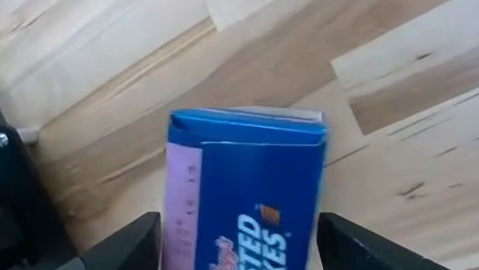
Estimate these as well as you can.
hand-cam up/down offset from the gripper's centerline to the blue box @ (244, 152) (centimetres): up 2.9
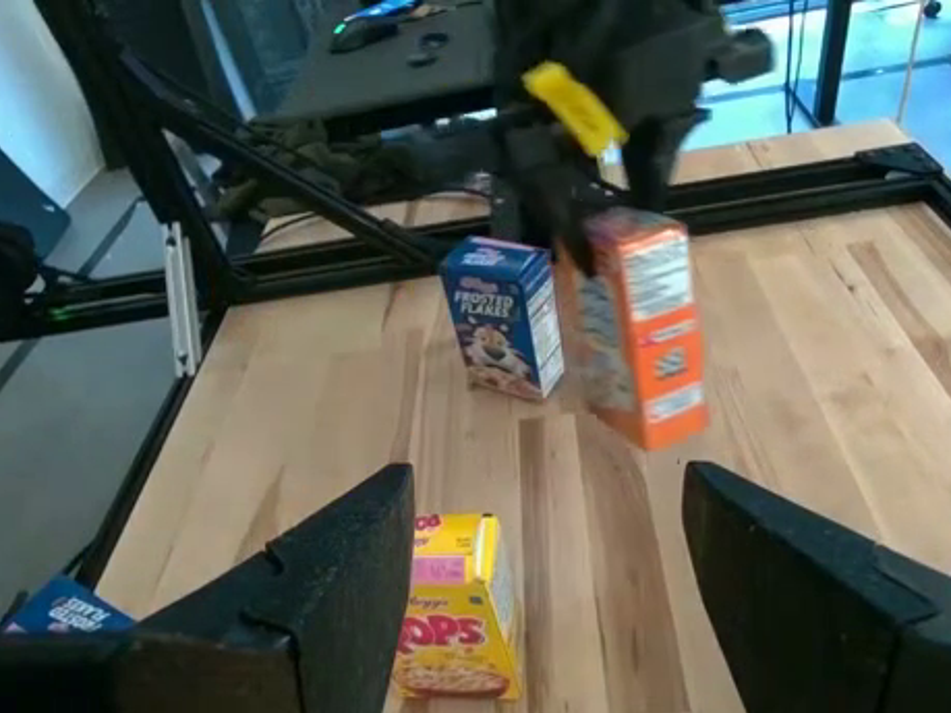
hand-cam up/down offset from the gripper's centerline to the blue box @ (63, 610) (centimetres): down 16.7
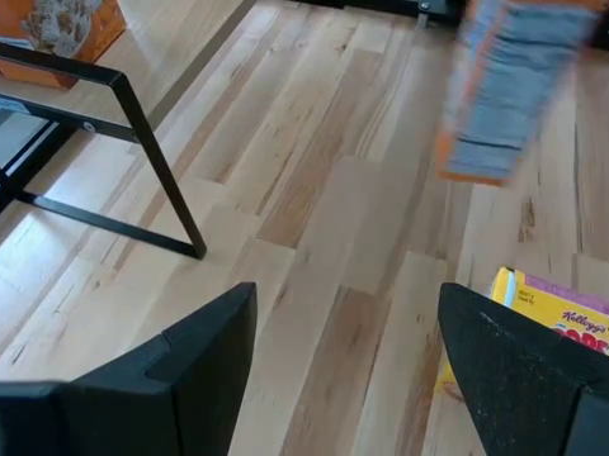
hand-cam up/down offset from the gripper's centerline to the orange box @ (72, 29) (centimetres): up 8.5
